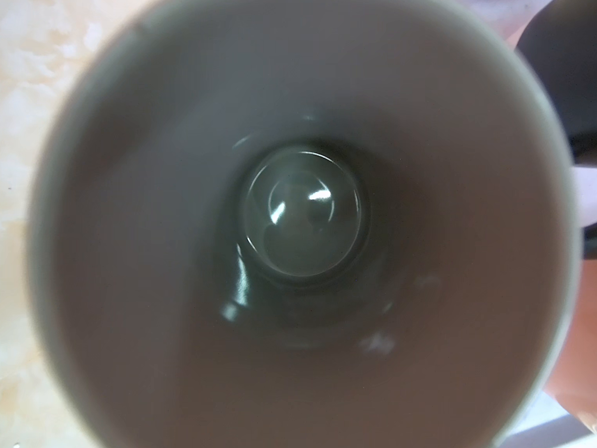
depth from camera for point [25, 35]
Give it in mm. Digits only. 142
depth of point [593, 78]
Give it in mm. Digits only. 82
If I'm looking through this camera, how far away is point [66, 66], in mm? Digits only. 144
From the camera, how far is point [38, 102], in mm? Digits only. 146
